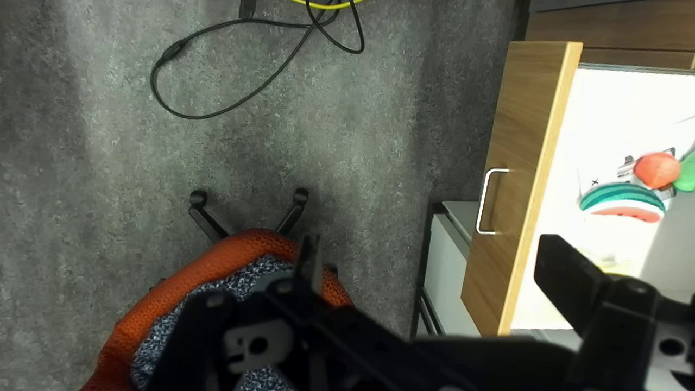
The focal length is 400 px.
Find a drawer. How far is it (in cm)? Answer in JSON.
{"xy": [541, 63], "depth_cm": 50.0}
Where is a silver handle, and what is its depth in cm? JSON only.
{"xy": [493, 170], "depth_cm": 58.3}
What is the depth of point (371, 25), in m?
1.221
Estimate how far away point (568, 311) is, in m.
0.136
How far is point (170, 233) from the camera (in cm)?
147.0
